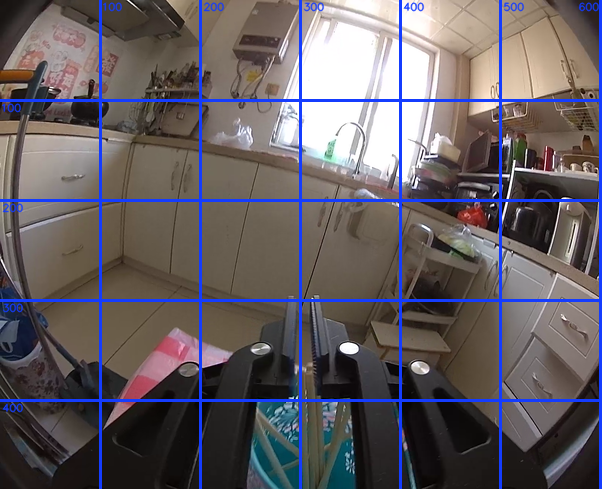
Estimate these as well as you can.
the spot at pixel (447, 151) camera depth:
47 inches
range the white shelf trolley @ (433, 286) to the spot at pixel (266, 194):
36 inches
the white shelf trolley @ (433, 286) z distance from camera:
39 inches
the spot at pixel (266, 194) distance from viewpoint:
40 inches
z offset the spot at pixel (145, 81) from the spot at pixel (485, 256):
12 inches
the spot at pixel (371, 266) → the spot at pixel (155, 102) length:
70 inches
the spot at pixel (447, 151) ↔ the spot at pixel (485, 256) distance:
30 inches
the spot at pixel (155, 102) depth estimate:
47 inches
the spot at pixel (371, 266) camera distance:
43 inches
